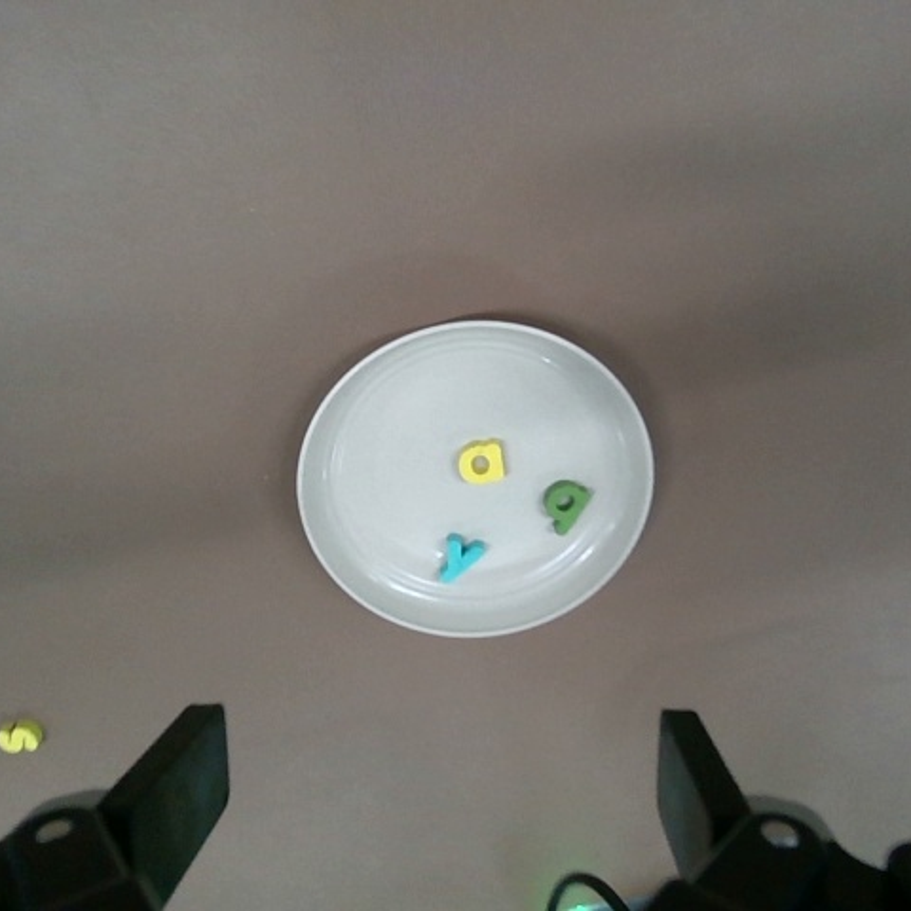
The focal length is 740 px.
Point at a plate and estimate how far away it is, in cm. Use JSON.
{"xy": [448, 549], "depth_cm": 44.6}
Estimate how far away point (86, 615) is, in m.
0.458
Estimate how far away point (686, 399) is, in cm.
42.5
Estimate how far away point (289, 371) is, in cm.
39.9
